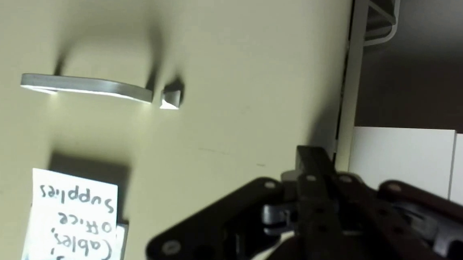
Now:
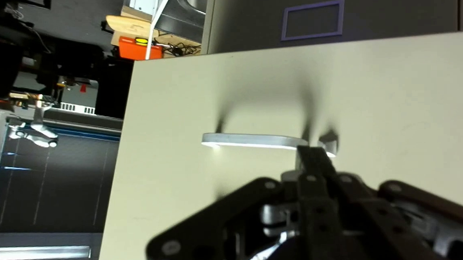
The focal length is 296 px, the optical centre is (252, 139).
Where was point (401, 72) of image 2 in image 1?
[255, 14]
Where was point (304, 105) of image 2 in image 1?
[152, 47]
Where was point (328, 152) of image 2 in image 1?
[171, 103]
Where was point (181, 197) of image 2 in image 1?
[11, 150]
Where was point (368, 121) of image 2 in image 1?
[216, 70]
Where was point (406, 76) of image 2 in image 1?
[259, 20]
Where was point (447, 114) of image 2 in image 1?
[292, 67]
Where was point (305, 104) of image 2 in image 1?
[153, 46]
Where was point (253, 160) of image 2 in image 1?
[92, 109]
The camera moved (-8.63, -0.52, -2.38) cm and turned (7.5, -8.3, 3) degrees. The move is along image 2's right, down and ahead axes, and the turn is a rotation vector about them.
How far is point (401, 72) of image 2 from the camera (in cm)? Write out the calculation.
In image 1: (255, 14)
Lens distortion: small
Corrected for the turn = (255, 14) rotated by (-7.5, 8.3, -3) degrees = (292, 55)
Shift in x = 292 - 401 = -109 px
Pixels from centre = 292 - 252 = 40 px
Depth = (focal length × move right - pixels from centre × move ahead) / shift = (296 × (-8.63) - 40 × (-2.38)) / (-109) = (-2554.48 - (-95.2)) / (-109) = -2459.28 / (-109) = 22.6 cm
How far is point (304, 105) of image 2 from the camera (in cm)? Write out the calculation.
In image 1: (152, 47)
Lens distortion: small
Corrected for the turn = (152, 47) rotated by (-7.5, 8.3, -3) degrees = (197, 95)
Shift in x = 197 - 304 = -107 px
Pixels from centre = 197 - 252 = -55 px
Depth = (focal length × move right - pixels from centre × move ahead) / shift = (296 × (-8.63) - (-55) × (-2.38)) / (-107) = (-2554.48 - 130.9) / (-107) = -2685.38 / (-107) = 25.1 cm
